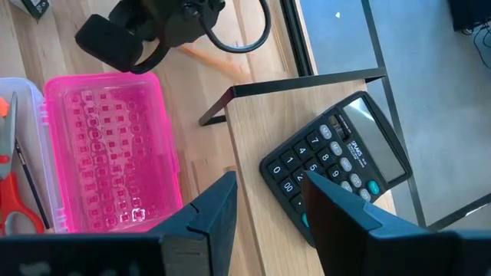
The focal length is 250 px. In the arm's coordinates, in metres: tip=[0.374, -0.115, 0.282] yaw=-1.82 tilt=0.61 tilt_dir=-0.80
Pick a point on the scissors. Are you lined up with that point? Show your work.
Scissors: pixel (12, 207)
Where the gripper would land, going straight down: (191, 178)
Gap right in the image ≈ -0.205 m
Gap up in the image ≈ -0.033 m
Image right, in the arm's axes = (cos(yaw), sin(yaw)) = (cos(-1.82), sin(-1.82)) = (-0.247, -0.969)
Image up, in the arm's axes = (-sin(yaw), cos(yaw)) = (0.969, -0.247)
Move = gap right × image right + gap up × image up = -0.205 × (-0.247, -0.969) + (-0.033) × (0.969, -0.247) = (0.019, 0.207) m
Goal = tip + move = (0.374, -0.115) + (0.019, 0.207) = (0.393, 0.092) m
Distance to move = √(0.019² + 0.207²) = 0.208 m
Lined up (within 0.02 m)? 0.208 ≥ 0.02, so no
